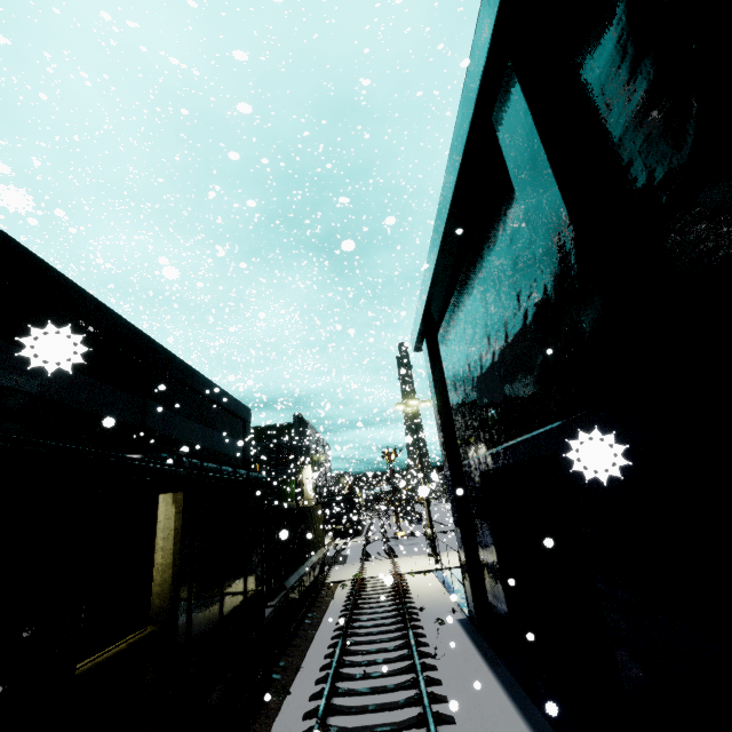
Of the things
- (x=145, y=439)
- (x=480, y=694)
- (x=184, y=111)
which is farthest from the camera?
(x=145, y=439)

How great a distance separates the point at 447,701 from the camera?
7.52 metres

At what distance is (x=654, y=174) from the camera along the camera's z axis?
3723 mm

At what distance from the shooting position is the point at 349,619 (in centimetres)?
1316

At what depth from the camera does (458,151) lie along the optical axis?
7.08 m

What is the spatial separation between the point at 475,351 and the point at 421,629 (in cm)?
913

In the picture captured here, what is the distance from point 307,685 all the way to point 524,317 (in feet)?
33.2

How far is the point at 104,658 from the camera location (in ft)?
24.0

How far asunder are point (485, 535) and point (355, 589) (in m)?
8.84

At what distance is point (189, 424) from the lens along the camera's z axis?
17141mm

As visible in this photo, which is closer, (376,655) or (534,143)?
(534,143)

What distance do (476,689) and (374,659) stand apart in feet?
11.5

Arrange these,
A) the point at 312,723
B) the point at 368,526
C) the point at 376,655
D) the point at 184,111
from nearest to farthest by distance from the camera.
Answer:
the point at 184,111 < the point at 312,723 < the point at 376,655 < the point at 368,526

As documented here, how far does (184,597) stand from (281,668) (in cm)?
649

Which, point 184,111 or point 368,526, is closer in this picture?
point 184,111

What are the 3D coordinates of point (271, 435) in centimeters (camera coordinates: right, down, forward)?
(-1257, 922, 4875)

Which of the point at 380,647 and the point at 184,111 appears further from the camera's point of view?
the point at 380,647

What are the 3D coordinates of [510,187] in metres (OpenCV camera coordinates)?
(2.73, -3.38, 6.92)

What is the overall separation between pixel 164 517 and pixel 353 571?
633 inches

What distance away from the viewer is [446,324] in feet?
42.7

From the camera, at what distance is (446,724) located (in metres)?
6.80

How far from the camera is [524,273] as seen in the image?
6.76 meters

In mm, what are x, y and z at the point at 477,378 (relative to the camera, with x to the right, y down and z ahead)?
(3111, 335, 10211)
